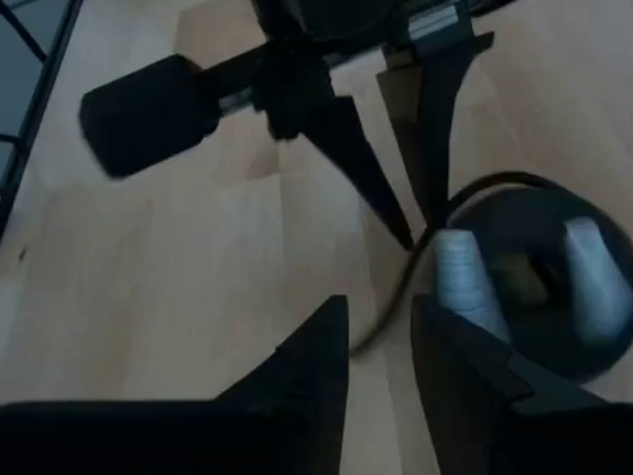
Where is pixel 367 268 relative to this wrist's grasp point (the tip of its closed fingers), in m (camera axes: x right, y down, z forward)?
(0.008, -0.004, 0.097)

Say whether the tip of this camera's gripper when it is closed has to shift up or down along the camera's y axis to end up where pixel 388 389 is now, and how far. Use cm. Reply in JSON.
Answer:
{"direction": "down", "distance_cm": 4.3}

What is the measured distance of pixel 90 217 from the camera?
287 mm

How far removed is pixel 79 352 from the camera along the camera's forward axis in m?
0.23

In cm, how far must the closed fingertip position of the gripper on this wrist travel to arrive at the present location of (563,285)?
6.4

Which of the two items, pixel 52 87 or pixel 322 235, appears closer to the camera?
pixel 322 235

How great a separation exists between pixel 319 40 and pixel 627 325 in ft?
0.41

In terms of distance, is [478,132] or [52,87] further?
[52,87]

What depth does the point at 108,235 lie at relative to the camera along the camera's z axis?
27.3cm

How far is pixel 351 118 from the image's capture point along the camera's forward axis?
14.2 centimetres

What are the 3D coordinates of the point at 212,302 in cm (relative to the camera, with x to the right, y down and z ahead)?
(-5.3, 3.4, 22.3)

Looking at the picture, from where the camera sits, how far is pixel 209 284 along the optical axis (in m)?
0.23

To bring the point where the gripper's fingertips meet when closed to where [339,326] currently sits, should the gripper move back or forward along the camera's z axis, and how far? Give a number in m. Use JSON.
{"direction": "back", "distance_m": 0.023}

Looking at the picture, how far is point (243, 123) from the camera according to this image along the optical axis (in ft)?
0.94

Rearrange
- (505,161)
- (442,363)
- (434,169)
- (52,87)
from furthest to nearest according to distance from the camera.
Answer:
(52,87)
(505,161)
(434,169)
(442,363)

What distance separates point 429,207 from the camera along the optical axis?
16.1cm

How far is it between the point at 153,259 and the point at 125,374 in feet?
0.21

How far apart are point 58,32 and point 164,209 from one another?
0.30m

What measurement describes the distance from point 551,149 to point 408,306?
0.11m

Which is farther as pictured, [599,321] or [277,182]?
[277,182]

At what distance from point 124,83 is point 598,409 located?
0.13 m

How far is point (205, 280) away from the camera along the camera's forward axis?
23.2 cm

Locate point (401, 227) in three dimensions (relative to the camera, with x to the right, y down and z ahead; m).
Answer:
(0.035, -0.004, 0.173)

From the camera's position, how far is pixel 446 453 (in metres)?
0.08

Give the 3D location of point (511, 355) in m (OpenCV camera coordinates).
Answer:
(0.032, 0.020, 0.069)

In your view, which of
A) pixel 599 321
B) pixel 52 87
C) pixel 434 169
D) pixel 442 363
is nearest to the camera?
pixel 442 363

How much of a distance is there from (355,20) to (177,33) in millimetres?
300
